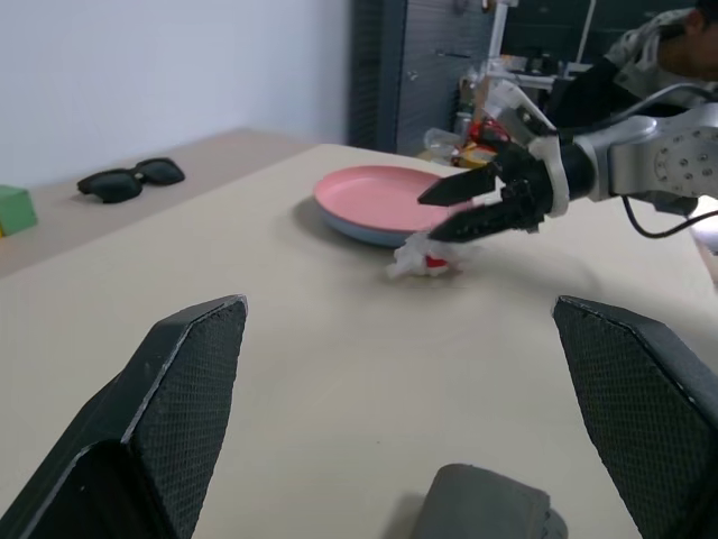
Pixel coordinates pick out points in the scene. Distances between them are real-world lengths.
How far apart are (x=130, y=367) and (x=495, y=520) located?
176 millimetres

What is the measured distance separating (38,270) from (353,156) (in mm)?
509

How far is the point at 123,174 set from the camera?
55.8 centimetres

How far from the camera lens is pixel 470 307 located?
0.379m

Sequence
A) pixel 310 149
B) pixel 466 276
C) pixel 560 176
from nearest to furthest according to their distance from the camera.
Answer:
pixel 560 176 → pixel 466 276 → pixel 310 149

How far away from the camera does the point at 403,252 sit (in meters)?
0.408

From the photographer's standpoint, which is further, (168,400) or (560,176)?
(560,176)

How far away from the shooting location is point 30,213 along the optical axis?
1.534 feet

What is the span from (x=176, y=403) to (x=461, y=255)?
37.3cm

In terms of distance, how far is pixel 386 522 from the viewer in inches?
8.42

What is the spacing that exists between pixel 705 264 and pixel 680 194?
0.205 meters

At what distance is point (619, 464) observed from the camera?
0.076m

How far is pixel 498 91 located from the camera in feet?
1.167

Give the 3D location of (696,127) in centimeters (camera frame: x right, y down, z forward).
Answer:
(23.8, -10.2, 30.8)

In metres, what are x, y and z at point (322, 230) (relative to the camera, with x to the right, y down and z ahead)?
(-0.039, -0.045, 0.492)

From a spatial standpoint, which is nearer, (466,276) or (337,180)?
(466,276)

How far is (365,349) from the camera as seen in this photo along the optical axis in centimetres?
32.5

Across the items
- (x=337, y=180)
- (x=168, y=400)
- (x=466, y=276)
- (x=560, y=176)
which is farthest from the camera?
(x=337, y=180)

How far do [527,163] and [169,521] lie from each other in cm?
36.0

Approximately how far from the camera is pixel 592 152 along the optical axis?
350 mm

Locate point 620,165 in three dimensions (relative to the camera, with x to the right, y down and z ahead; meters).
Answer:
(0.207, -0.084, 0.345)

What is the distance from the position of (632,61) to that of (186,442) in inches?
45.98
